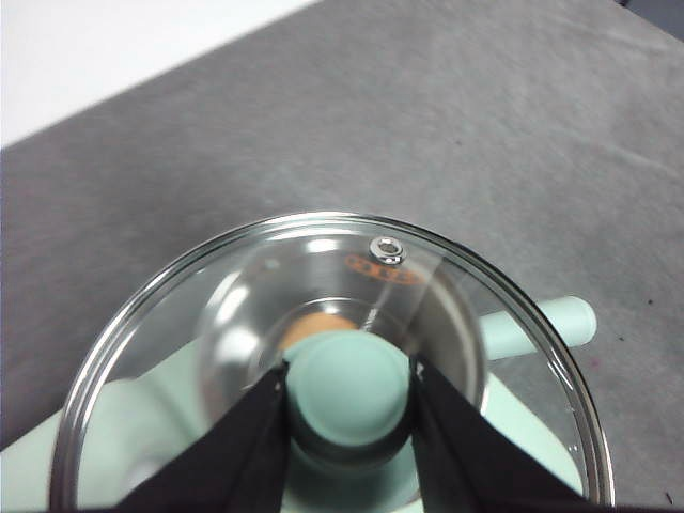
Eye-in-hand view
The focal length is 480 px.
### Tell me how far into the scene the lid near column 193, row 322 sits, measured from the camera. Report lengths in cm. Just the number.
16.2

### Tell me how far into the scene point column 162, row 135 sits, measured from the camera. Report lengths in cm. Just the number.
49.6

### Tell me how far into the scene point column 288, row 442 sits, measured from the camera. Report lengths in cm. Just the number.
11.2

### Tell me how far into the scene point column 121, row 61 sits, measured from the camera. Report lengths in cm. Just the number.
50.5

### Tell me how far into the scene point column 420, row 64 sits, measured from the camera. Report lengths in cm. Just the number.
57.3

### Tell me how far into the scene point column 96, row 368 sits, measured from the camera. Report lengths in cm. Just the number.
14.5

